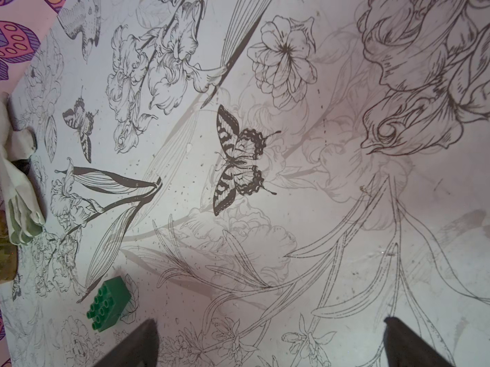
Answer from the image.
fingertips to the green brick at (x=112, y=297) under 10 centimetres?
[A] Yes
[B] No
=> B
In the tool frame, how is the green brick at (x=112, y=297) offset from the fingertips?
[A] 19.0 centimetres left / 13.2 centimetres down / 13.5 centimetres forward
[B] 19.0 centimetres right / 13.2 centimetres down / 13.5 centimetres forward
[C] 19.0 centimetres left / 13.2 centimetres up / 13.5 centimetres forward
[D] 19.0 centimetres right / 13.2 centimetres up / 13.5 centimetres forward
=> A
